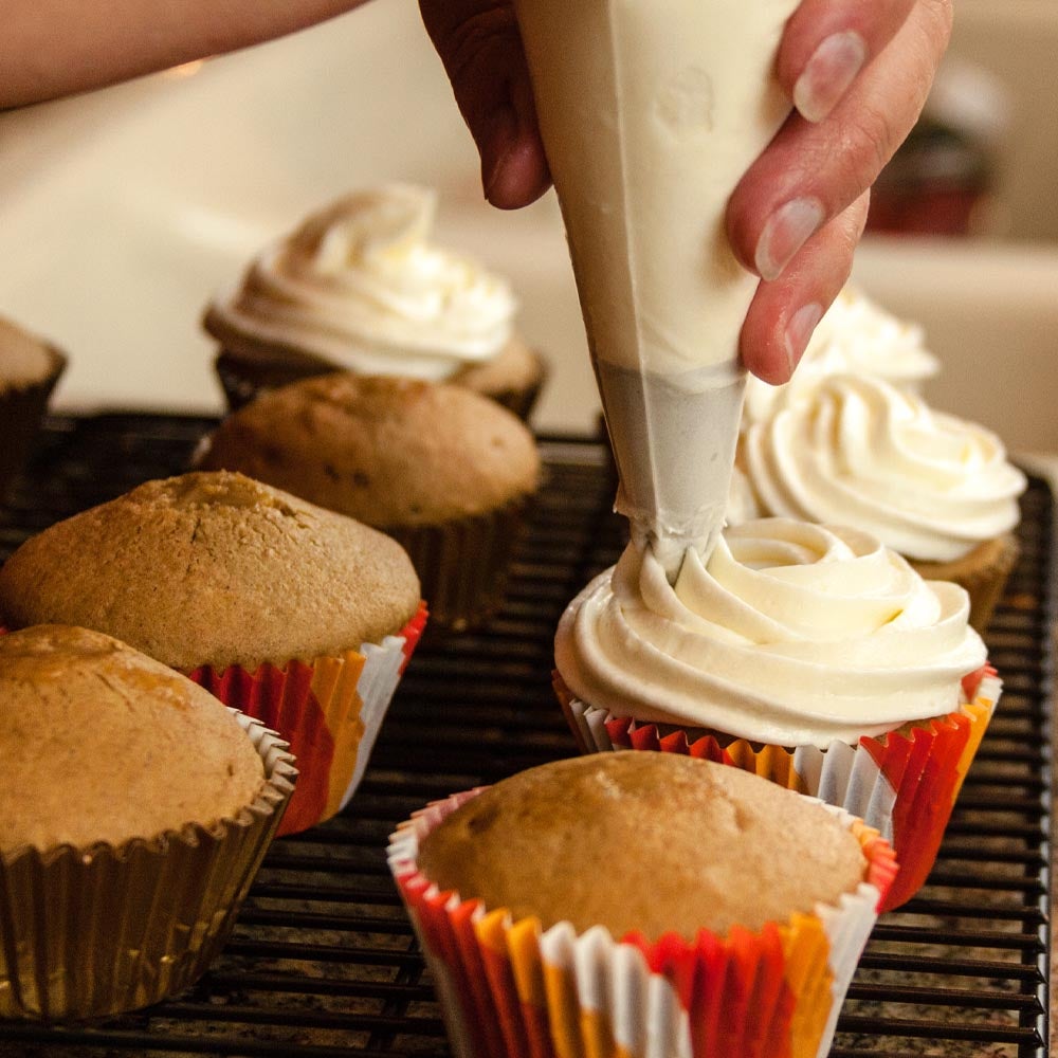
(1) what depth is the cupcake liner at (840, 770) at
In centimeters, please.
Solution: I'd say 38.6 cm.
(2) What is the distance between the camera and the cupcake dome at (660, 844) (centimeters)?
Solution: About 33.5 cm.
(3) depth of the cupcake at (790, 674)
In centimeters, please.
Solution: That's 38.5 cm.
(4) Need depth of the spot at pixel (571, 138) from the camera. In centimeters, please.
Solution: It's roughly 34.7 cm from the lens.
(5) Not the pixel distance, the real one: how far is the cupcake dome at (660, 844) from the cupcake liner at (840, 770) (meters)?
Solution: approx 0.060 m
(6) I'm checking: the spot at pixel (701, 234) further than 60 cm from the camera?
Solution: No
